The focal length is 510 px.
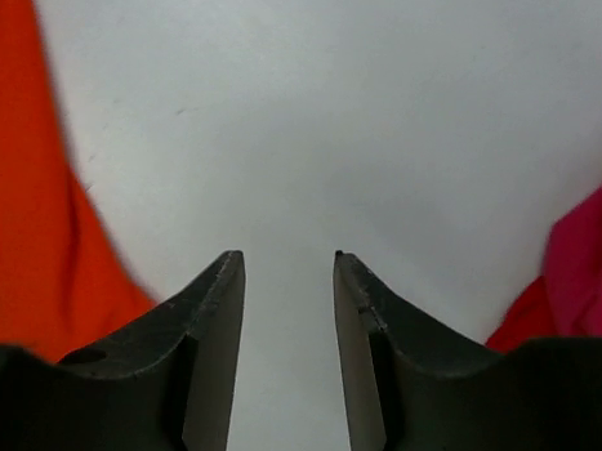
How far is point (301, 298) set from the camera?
1.009ft

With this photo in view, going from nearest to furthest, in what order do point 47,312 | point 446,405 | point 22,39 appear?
point 446,405 → point 22,39 → point 47,312

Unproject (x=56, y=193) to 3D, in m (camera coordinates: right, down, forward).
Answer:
(-0.137, -0.018, 0.279)

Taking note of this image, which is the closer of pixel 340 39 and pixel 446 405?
pixel 446 405

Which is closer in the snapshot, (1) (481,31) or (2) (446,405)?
(2) (446,405)

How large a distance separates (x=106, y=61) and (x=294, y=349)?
0.20 meters

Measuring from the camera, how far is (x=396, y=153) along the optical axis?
0.951ft

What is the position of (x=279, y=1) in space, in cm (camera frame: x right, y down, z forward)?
(-1.2, -12.1, 26.6)

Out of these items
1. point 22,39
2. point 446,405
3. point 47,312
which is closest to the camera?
point 446,405

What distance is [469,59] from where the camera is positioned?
280mm

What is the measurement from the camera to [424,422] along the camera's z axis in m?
0.07

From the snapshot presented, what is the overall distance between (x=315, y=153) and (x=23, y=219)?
6.64 inches

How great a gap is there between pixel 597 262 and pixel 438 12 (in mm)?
158

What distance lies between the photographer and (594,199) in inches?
11.29

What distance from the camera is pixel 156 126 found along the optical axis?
0.912ft

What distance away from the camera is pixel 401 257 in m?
0.30

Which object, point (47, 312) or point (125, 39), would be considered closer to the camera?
point (125, 39)

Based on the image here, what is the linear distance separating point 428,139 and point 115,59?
18.0 cm

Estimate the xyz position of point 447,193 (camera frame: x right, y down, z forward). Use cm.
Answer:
(8.5, -1.9, 29.8)

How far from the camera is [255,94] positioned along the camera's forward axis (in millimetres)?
277

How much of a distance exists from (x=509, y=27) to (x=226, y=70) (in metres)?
0.16

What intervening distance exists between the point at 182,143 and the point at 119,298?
99 mm

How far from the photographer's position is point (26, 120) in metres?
0.27
